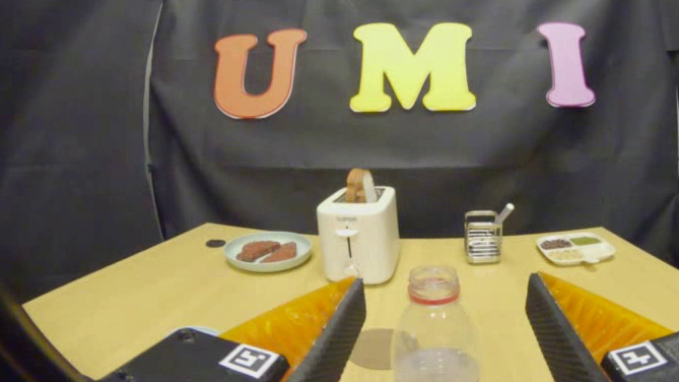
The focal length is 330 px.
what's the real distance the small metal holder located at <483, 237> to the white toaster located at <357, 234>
approx. 255 mm

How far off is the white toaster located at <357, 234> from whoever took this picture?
approx. 546 mm

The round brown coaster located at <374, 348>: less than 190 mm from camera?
nope

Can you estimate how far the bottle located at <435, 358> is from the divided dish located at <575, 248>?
approx. 562 mm

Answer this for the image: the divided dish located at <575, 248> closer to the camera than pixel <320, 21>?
yep

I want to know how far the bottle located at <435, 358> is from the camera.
approx. 171 mm

